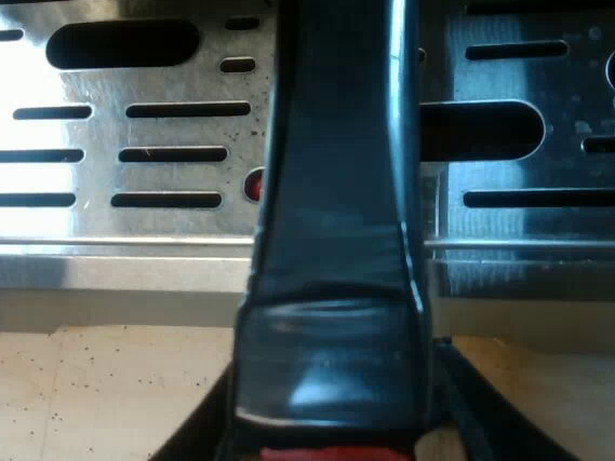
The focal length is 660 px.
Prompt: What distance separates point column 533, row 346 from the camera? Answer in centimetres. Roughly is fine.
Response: 22 cm

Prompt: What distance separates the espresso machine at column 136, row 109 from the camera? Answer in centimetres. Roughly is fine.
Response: 22 cm

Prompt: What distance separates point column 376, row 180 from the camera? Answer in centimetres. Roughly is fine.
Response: 9 cm

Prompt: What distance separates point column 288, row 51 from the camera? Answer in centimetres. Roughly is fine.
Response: 11 cm

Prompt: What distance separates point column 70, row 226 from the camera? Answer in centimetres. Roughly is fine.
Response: 22 cm

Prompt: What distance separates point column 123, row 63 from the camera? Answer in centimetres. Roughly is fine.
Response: 23 cm

